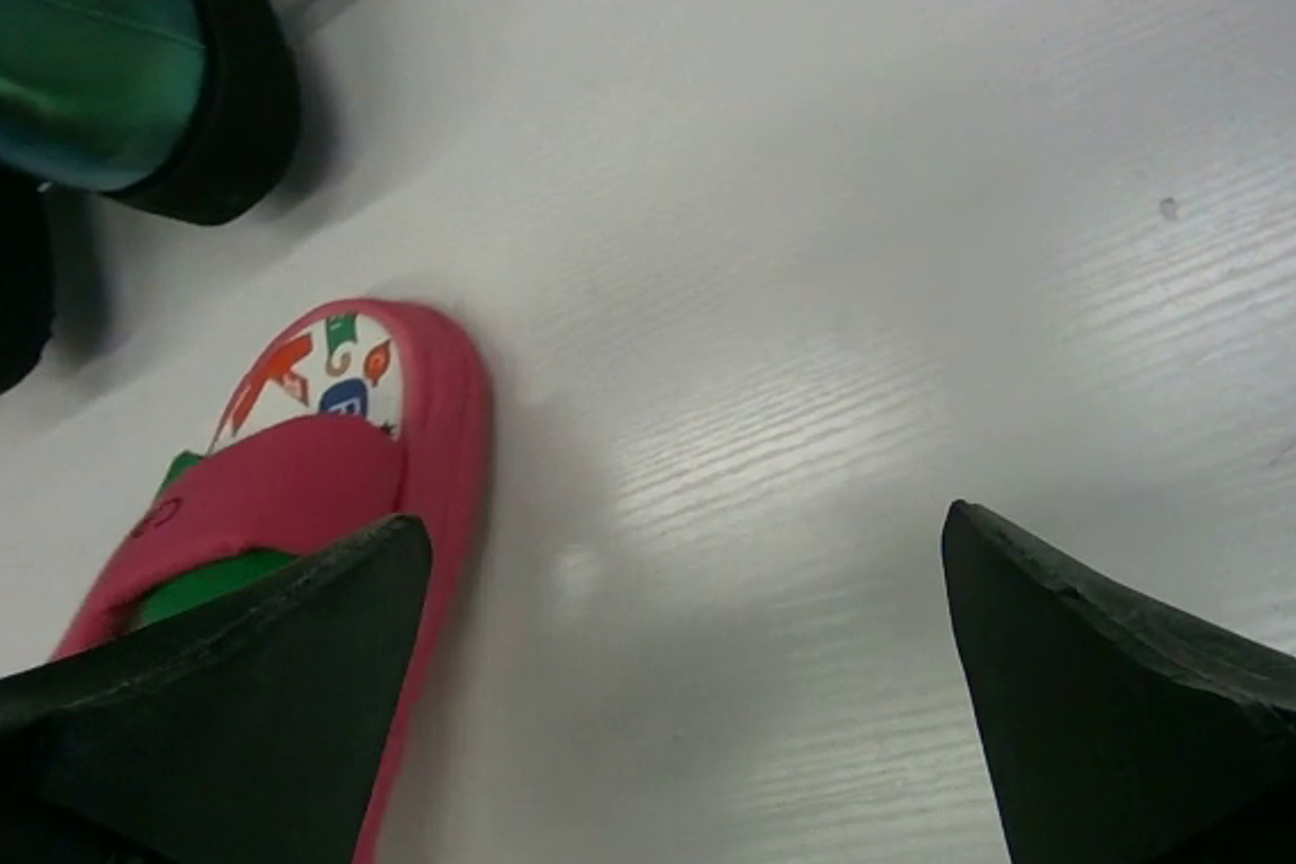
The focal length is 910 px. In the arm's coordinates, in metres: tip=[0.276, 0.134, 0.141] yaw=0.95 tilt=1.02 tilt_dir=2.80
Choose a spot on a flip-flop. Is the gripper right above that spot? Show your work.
Flip-flop: at (357, 422)
Spot straight below the gripper: (868, 515)
Gap right in the picture: about -0.144 m
Gap up in the picture: about 0.031 m
Picture right, in the arm's axes = (cos(yaw), sin(yaw)) = (cos(0.95), sin(0.95)) = (0.582, 0.813)
Picture up, in the arm's axes = (-sin(yaw), cos(yaw)) = (-0.813, 0.582)
Move = gap right * picture right + gap up * picture up = -0.144 * (0.582, 0.813) + 0.031 * (-0.813, 0.582) = (-0.109, -0.099) m
Goal = tip + move = (0.276, 0.134) + (-0.109, -0.099) = (0.167, 0.035) m
Distance to move = sqrt((-0.109)^2 + (-0.099)^2) = 0.147 m
Lined up (within 0.02 m)? 0.147 >= 0.02, so no
